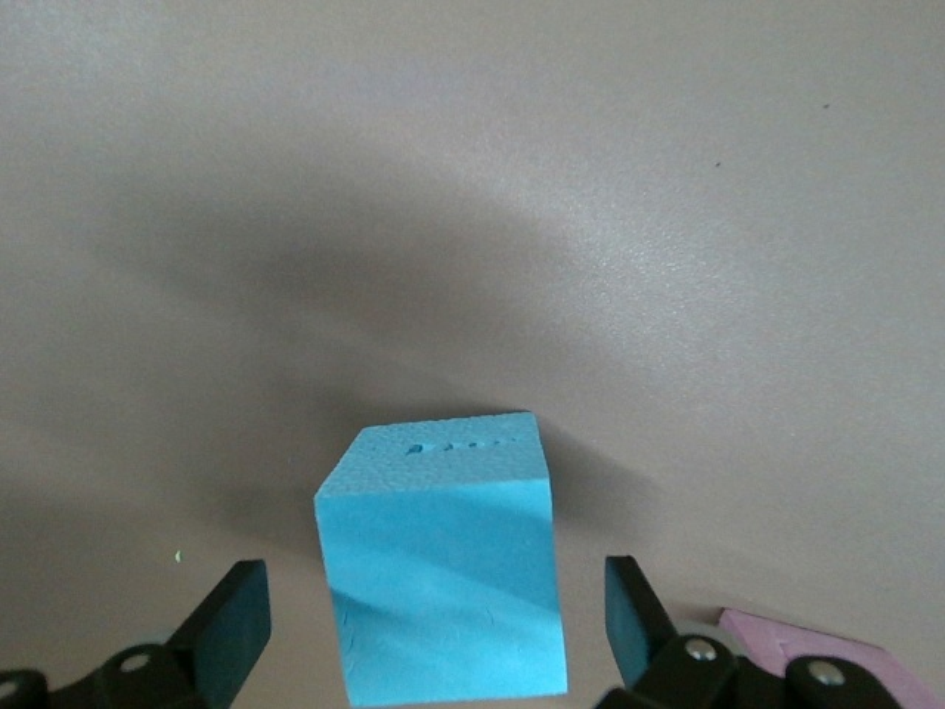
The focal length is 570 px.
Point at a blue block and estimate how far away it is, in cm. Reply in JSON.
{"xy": [434, 508], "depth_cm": 13.9}
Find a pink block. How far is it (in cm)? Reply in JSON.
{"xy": [772, 643], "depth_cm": 19.2}
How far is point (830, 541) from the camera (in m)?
0.199
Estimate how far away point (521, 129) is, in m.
0.178
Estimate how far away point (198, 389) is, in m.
0.194
